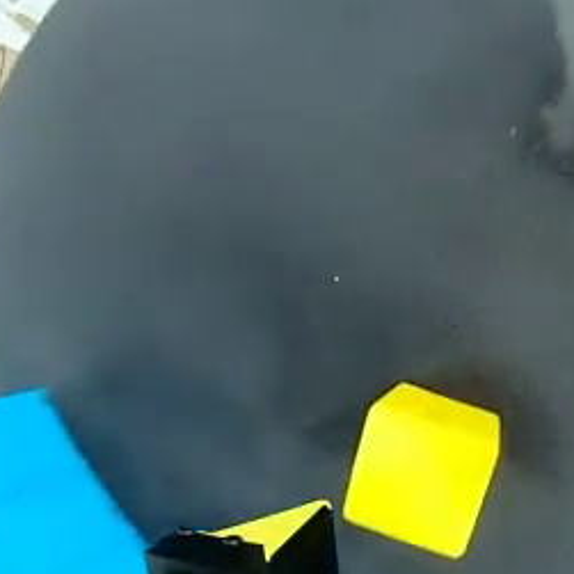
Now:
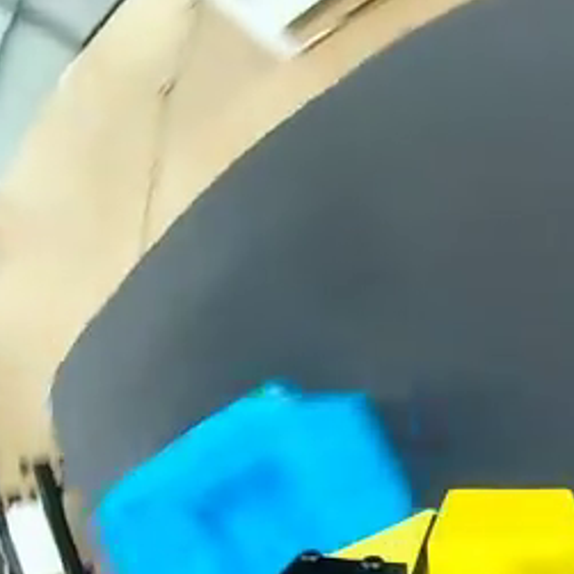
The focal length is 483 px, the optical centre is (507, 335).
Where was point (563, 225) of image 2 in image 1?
[170, 99]
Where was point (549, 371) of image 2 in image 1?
[176, 276]
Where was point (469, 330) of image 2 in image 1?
[103, 261]
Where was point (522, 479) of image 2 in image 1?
[188, 424]
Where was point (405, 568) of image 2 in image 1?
on the gripper
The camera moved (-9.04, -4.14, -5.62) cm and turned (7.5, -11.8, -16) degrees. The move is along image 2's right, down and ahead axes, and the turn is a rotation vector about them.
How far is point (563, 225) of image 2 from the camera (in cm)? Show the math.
Match in image 1: (170, 99)
Lens distortion: too large to triangulate
Estimated depth ~ 21.1 cm
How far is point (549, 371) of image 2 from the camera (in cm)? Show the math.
Match in image 1: (176, 276)
Lens distortion: too large to triangulate
Estimated depth ~ 20.7 cm
